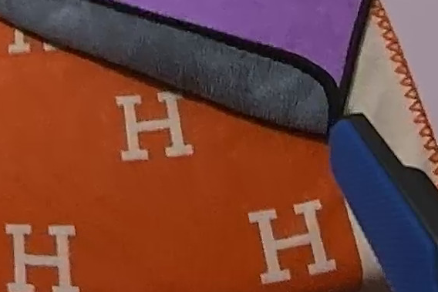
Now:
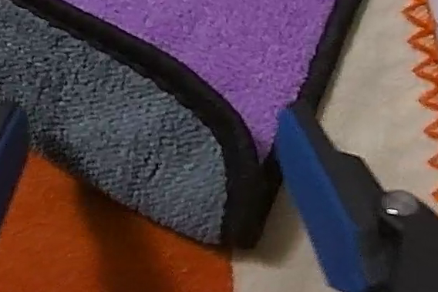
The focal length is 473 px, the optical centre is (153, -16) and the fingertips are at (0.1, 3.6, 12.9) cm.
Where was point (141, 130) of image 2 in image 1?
[289, 86]
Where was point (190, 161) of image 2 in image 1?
[311, 95]
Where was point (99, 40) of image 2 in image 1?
[261, 52]
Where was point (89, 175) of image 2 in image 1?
[266, 111]
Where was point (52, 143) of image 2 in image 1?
[246, 100]
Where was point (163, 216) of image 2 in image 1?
[301, 123]
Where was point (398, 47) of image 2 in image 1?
[382, 49]
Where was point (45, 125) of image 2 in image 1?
[242, 92]
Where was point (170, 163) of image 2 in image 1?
[302, 98]
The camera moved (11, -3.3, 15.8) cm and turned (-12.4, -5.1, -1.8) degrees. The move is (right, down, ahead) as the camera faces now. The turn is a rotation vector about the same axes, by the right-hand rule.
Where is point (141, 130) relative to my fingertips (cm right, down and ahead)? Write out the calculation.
In image 1: (289, 86)
Lens distortion: small
Without the rotation = (289, 86) rotated by (12.4, 5.1, 1.8) degrees = (330, -12)
Disparity in x = 330 - 141 = 189 px
Pixels from centre = 330 - 153 = 177 px
Depth = (focal length * move right - pixels from centre * move ahead) / disparity = (473 * 11 - 177 * 15.8) / 189 = (5203 - 2796.6) / 189 = 2406.4 / 189 = 12.7 cm
Right of the camera ≈ -0.3 cm
Down from the camera ≈ 4.1 cm
From the fingertips = (right, down, depth) - fingertips = (-0.3, 4.1, 12.7) - (0.1, 3.6, 12.9) = (-0.4, 0.5, -0.2) cm
Would the fingertips close on that exact spot? yes
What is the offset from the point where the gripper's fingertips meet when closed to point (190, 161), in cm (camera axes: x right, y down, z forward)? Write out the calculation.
In image 1: (311, 95)
Lens distortion: large, but it mostly cancels out here
Without the rotation = (311, 95) rotated by (12.4, 5.1, 1.8) degrees = (352, -2)
Disparity in y = -2 - 161 = -163 px
Pixels from centre = -2 - (-16) = 14 px
Depth = (focal length * move down - pixels from centre * move ahead) / disparity = (473 * (-3.3) - 14 * 15.8) / (-163) = (-1560.9 - 221.2) / (-163) = -1782.1 / (-163) = 10.9 cm
Right of the camera ≈ 0.9 cm
Down from the camera ≈ 4.3 cm
From the fingertips = (right, down, depth) - fingertips = (0.9, 4.3, 10.9) - (0.1, 3.6, 12.9) = (0.8, 0.7, -2.0) cm
Would the fingertips close on that exact spot? yes
